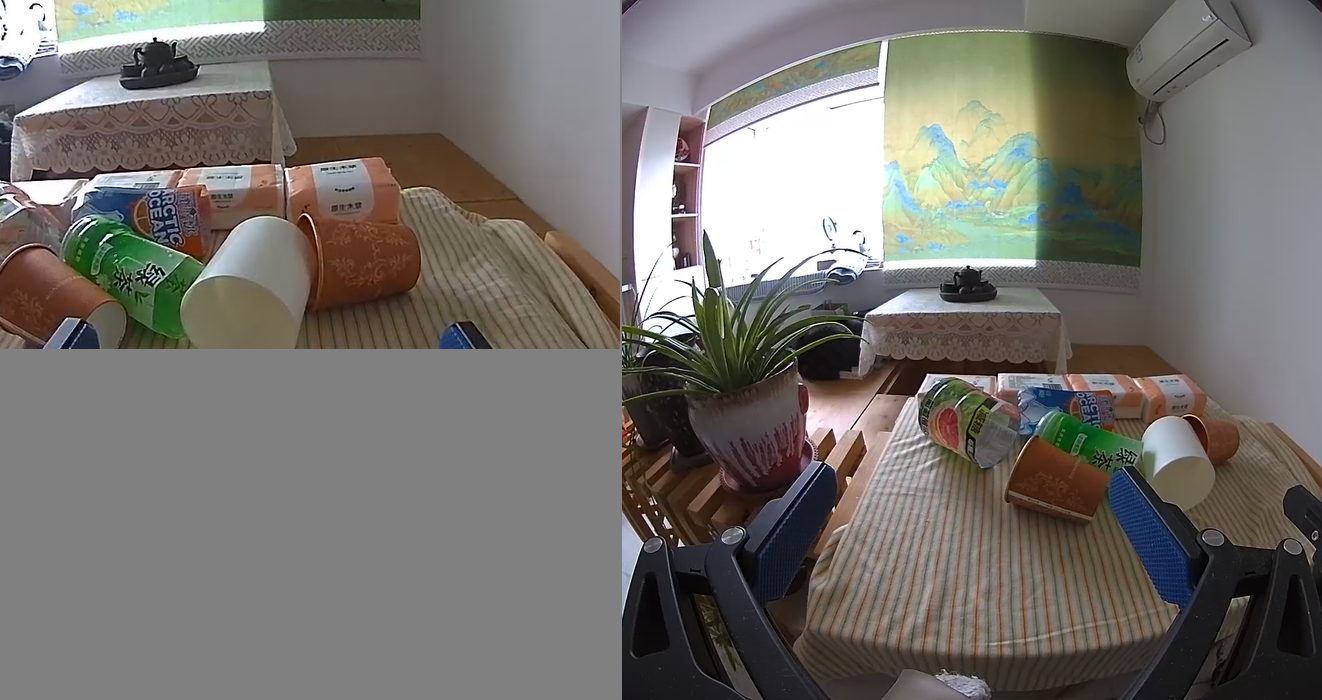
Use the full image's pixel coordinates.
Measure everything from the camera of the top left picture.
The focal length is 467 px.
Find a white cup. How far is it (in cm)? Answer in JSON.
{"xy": [246, 303], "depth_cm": 26.6}
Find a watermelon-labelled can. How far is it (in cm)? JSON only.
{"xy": [0, 228], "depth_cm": 34.3}
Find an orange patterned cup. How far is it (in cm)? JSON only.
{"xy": [360, 266], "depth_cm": 32.1}
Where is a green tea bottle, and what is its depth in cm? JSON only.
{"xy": [129, 277], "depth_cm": 30.9}
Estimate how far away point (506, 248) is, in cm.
43.8
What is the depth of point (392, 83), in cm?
181.2
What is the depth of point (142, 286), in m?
0.301
